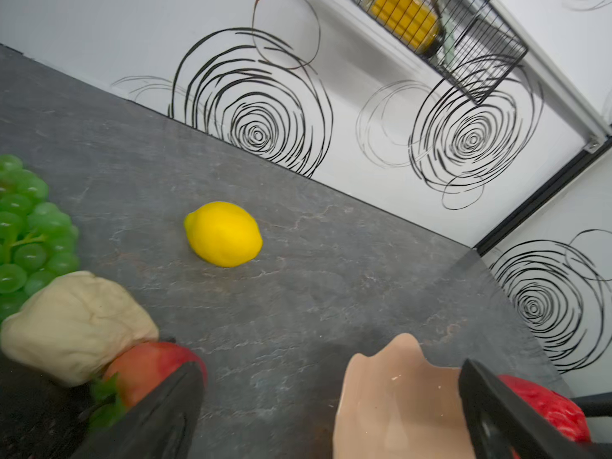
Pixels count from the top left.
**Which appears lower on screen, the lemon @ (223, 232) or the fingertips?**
The fingertips are lower in the photo.

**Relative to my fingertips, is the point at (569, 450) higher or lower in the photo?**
In the photo, the point at (569, 450) appears lower than the fingertips.

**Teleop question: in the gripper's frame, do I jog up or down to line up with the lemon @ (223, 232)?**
In the gripper's own frame, pointing straight at the lemon @ (223, 232) requires the gripper to move down.

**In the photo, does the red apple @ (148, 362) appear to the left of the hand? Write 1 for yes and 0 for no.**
1

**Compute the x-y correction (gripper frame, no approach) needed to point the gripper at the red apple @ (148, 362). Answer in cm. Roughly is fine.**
It's 13 cm to the left and 9 cm down in the gripper's frame.

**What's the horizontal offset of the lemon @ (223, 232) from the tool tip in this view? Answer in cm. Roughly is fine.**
It's 12 cm to the left.

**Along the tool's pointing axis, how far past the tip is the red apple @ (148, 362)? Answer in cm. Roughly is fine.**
It's 7 cm.

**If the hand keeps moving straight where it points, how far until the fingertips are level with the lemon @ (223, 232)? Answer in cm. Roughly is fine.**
The lemon @ (223, 232) is 21 cm ahead.

